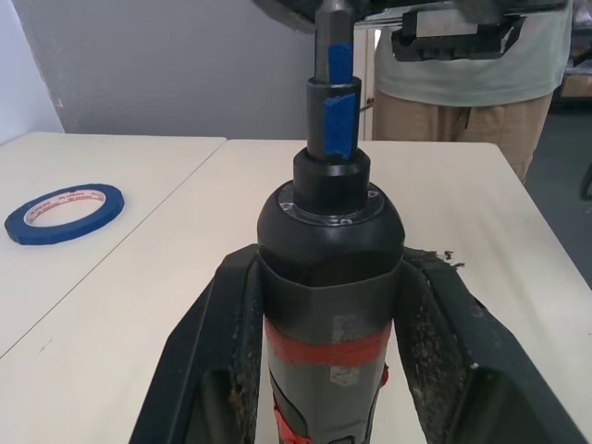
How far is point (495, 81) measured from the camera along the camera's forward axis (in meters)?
0.785

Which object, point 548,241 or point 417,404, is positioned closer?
point 417,404

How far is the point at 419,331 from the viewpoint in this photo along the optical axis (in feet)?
0.241

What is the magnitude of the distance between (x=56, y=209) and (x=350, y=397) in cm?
44.8

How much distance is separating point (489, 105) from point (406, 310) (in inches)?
34.92

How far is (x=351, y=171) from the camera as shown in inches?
2.79

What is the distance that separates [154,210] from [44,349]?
18.9 centimetres

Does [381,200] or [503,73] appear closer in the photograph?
[381,200]

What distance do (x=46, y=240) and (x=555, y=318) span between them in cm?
43.6

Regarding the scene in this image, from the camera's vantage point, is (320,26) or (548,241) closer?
(320,26)

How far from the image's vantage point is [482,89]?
0.797 meters

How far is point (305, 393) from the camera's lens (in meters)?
0.092

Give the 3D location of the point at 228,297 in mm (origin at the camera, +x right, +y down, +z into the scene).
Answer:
(-13, 14, 71)

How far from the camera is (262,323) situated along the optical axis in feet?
0.272

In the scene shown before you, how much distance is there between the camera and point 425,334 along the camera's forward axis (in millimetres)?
71

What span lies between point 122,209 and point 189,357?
0.390 m

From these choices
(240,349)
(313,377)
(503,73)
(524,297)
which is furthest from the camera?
(503,73)

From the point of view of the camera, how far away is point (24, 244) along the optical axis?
0.358 metres

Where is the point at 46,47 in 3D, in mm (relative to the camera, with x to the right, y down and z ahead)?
(-513, -364, 736)

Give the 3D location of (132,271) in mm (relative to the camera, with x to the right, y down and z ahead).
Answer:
(-141, 41, 311)

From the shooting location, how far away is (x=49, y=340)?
0.814 ft

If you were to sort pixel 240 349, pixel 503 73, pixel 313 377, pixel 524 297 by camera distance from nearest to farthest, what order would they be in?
pixel 240 349
pixel 313 377
pixel 524 297
pixel 503 73

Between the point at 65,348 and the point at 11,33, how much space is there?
0.750m
